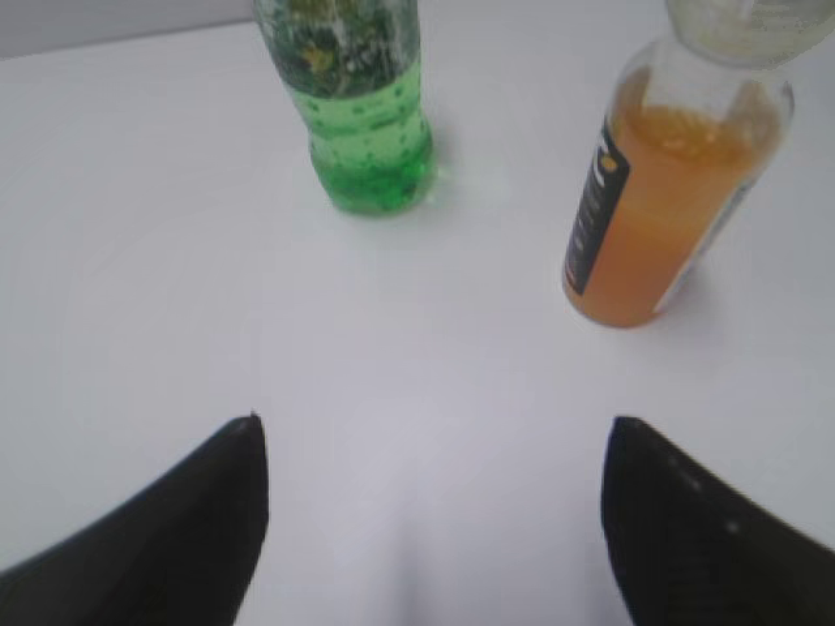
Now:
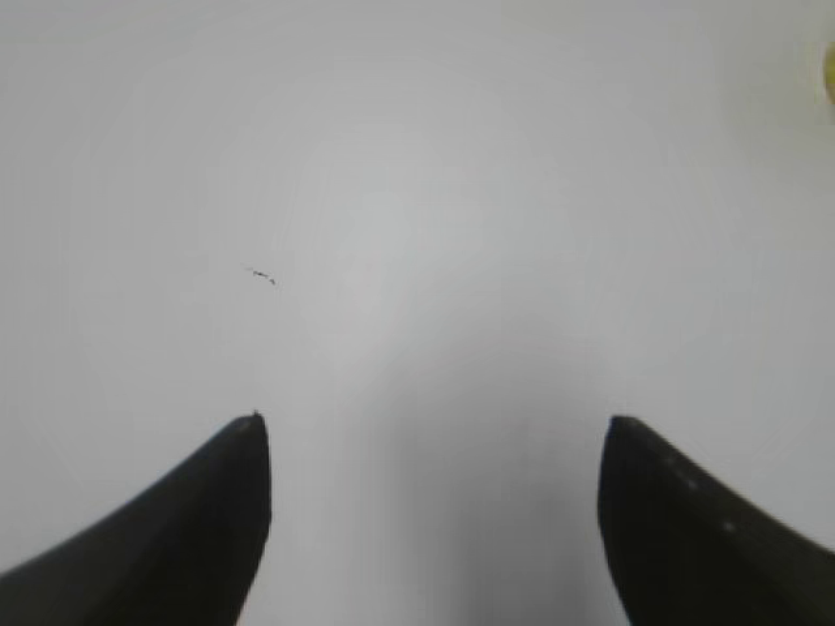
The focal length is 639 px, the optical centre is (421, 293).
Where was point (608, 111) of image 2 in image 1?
hidden
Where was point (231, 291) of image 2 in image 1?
out of view
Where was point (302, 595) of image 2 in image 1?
out of view
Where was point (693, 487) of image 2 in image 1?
on the gripper
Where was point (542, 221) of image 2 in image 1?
out of view
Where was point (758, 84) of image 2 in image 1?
out of view
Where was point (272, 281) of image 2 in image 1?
out of view
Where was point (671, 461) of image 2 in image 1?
on the gripper
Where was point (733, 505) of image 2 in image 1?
on the gripper
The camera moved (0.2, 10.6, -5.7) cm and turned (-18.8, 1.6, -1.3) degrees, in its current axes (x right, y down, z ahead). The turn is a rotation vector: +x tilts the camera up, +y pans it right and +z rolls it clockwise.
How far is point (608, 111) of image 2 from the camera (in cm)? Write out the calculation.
Match in image 1: hidden, so can't triangulate
Depth ≈ 31.8 cm
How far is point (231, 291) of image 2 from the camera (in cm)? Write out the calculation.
Match in image 1: out of view, so can't triangulate
Depth ≈ 31.8 cm
